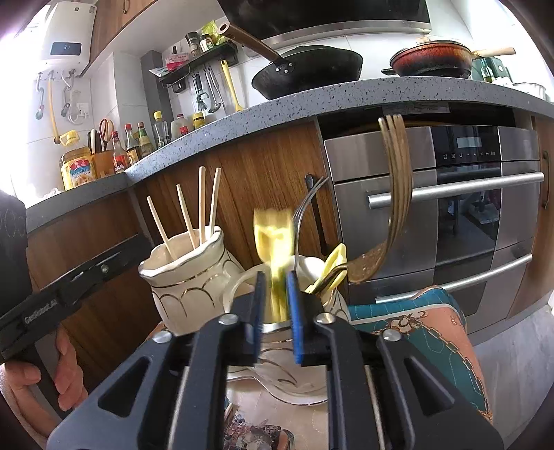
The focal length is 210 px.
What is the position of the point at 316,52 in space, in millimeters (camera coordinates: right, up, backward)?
(103, 428, -384)

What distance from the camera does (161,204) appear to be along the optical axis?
45.5cm

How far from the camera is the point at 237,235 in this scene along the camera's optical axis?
1.421 feet

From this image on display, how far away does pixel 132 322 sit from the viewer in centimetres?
39.2

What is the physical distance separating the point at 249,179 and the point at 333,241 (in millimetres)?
193

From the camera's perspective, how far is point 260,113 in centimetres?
30.3

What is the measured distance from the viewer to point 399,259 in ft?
1.213

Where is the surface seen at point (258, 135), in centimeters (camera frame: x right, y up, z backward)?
(-2.8, 15.8, -34.6)

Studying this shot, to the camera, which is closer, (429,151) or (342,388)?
(342,388)

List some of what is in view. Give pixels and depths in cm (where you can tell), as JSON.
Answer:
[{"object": "yellow plastic utensil", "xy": [272, 239], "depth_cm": 14.7}, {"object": "oven", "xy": [467, 208]}, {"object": "patterned mat", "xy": [277, 426]}, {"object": "chopstick holder", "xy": [187, 277], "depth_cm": 14.0}, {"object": "gold fork", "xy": [398, 194]}, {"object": "silver fork", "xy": [296, 226]}]

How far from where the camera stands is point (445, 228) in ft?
1.044

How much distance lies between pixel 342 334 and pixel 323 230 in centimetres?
31.8

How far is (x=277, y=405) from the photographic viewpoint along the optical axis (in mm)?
147

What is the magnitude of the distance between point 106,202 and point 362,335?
1.786 ft

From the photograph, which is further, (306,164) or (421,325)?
(306,164)

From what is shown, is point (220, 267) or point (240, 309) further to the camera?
point (220, 267)

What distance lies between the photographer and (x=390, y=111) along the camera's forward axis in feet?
1.167

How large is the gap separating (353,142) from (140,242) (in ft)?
1.076
